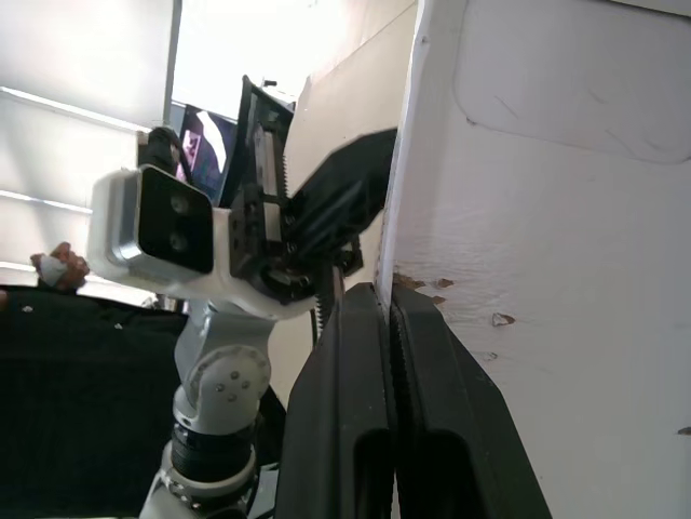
Of the surface at x=500, y=271 and the surface at x=190, y=346, the one sitting further away is the surface at x=190, y=346.
Measured from the camera, the surface at x=323, y=267 is 18.6 centimeters away.
Going straight from the surface at x=500, y=271 to the surface at x=323, y=267 covers 8.9 centimeters.
From the lens, the surface at x=333, y=169 is about 16.7 centimeters away.
The camera depth at the surface at x=442, y=393 is 6.3 centimeters.
The z-distance from the camera to the surface at x=542, y=155 is 11.7 centimeters.
The distance between the lens and the surface at x=106, y=264 is 16.0 centimeters.
